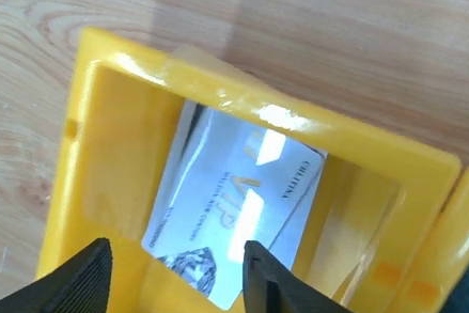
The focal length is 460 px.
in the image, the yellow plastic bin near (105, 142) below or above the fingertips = Above
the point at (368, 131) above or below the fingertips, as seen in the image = Above
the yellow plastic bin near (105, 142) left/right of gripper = Left
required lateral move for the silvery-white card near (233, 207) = Right
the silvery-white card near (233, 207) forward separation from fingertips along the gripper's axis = 2 inches
